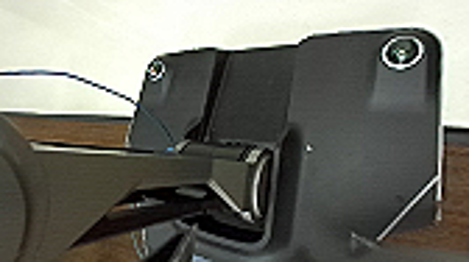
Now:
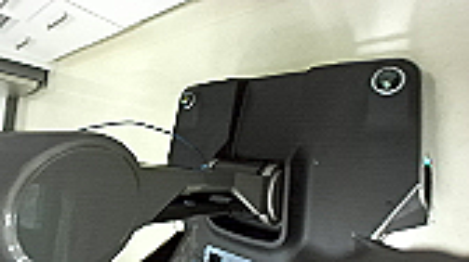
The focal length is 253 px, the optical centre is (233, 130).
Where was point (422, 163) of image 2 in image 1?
[440, 150]
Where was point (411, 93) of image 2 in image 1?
[430, 67]
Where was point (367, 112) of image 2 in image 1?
[375, 89]
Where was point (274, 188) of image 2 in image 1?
[260, 178]
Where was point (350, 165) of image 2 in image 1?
[352, 152]
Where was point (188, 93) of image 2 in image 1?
[157, 62]
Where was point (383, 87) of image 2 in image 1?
[396, 60]
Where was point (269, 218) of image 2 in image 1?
[252, 216]
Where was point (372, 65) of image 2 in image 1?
[381, 34]
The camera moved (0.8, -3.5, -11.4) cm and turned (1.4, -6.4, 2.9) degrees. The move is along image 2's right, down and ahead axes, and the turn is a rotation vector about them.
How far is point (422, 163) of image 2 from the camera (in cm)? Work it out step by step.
In image 1: (440, 150)
Lens distortion: small
Corrected for the turn = (440, 150) rotated by (-1.4, 6.4, -2.9) degrees = (494, 146)
Shift in x = 494 - 422 = 72 px
Pixels from centre = 494 - 233 = 261 px
Depth = (focal length * move right - pixels from centre * move ahead) / shift = (253 * 0.8 - 261 * (-11.4)) / 72 = (202.4 - (-2975.4)) / 72 = 3177.8 / 72 = 44.1 cm
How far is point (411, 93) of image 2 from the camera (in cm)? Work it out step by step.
In image 1: (430, 67)
Lens distortion: small
Corrected for the turn = (430, 67) rotated by (-1.4, 6.4, -2.9) degrees = (475, 56)
Shift in x = 475 - 411 = 64 px
Pixels from centre = 475 - 233 = 242 px
Depth = (focal length * move right - pixels from centre * move ahead) / shift = (253 * 0.8 - 242 * (-11.4)) / 64 = (202.4 - (-2758.8)) / 64 = 2961.2 / 64 = 46.3 cm
